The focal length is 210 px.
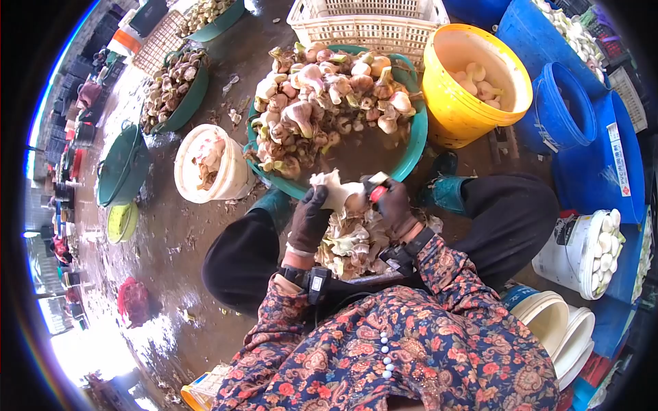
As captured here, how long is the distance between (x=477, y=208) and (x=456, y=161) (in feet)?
1.01

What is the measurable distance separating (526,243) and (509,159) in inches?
20.49

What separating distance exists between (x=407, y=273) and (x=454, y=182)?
9.86 inches

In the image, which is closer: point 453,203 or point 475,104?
point 475,104

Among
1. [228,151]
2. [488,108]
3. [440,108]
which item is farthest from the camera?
[228,151]

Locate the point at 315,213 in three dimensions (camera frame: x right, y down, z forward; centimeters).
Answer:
(-5.7, 0.9, 38.0)

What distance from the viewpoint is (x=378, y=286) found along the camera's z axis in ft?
1.76

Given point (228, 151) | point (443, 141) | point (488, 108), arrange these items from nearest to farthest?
point (488, 108)
point (228, 151)
point (443, 141)

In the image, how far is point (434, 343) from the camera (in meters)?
0.17

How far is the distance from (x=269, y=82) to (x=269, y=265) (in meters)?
0.48

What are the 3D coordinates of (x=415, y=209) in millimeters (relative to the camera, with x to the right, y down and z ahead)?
(233, 6, 689)

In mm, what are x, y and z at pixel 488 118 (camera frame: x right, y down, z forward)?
(324, -205, 373)

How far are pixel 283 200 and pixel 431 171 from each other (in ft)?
1.54

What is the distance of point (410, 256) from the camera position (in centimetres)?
36.0

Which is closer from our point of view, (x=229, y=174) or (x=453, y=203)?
(x=453, y=203)

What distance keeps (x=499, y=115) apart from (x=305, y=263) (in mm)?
525

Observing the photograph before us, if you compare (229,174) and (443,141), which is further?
(443,141)

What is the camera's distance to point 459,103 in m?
0.38

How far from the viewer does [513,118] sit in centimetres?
34.9

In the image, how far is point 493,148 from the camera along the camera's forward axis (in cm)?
64.2

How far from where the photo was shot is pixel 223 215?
2.540 ft

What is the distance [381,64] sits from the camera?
48.8 centimetres

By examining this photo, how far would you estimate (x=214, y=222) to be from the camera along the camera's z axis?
2.569 feet
